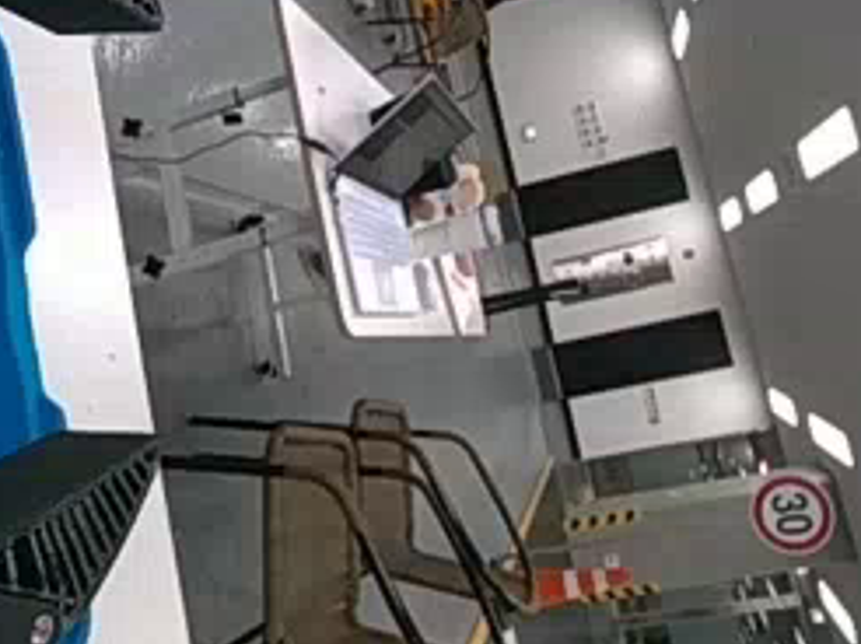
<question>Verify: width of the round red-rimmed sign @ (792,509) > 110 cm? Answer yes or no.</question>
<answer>No.</answer>
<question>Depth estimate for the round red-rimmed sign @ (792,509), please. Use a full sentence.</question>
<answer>The camera is separated from the round red-rimmed sign @ (792,509) by 4397 mm.</answer>
